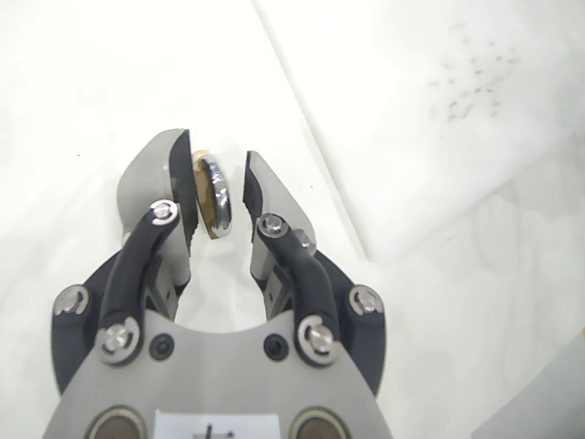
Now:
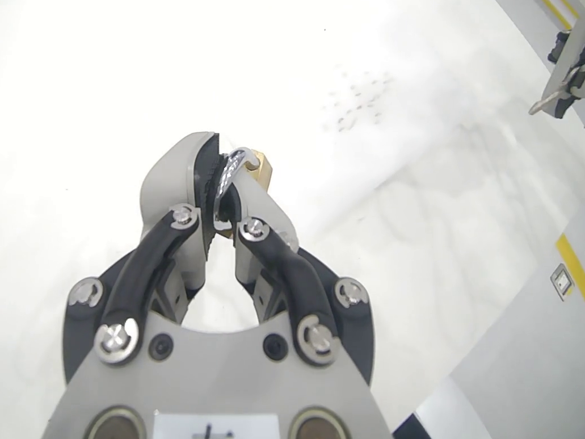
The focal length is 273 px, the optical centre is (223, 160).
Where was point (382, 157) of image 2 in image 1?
[491, 162]
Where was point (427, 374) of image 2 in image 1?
[473, 414]
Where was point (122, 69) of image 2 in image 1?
out of view
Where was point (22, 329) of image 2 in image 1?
[15, 332]
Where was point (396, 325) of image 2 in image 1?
[459, 364]
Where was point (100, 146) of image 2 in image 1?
[129, 98]
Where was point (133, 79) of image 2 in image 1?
[181, 2]
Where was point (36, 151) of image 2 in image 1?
[38, 94]
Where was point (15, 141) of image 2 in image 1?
[9, 75]
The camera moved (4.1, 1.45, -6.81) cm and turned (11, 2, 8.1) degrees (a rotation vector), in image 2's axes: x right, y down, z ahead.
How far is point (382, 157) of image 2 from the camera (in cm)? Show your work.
Same point in image 1: (491, 162)
Lens distortion: too large to triangulate
Depth by eye ≈ 27.5 cm
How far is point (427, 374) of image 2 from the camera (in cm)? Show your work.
Same point in image 1: (473, 414)
Lens distortion: too large to triangulate
Depth by eye ≈ 22.3 cm
